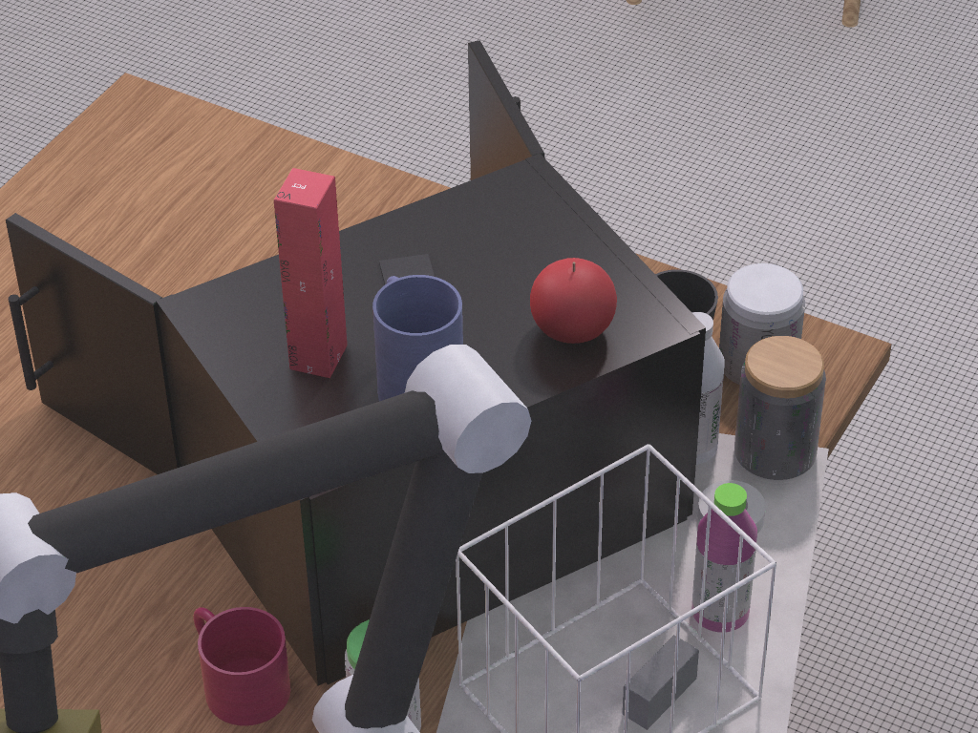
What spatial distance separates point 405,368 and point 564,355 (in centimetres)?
18.2

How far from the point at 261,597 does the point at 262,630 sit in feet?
0.280

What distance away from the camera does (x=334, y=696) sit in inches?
81.03

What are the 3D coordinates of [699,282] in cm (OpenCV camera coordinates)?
(22.3, -9.0, 254.7)

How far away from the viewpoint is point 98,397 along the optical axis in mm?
2479

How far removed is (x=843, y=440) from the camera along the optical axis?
11.371ft

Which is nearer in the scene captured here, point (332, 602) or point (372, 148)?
point (332, 602)

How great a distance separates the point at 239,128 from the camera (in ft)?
9.541

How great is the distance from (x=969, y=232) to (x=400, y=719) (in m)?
2.007

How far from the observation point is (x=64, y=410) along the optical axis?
2.547 m

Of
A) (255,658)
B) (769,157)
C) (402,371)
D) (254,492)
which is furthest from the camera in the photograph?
(769,157)

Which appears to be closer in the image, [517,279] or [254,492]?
[254,492]

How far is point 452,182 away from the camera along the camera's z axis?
3.888m

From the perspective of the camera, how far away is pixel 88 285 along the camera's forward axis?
2358 millimetres

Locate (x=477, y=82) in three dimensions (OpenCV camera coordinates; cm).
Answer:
(-1.3, -30.7, 259.4)

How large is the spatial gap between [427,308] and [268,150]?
0.754 m

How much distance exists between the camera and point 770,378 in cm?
239.8
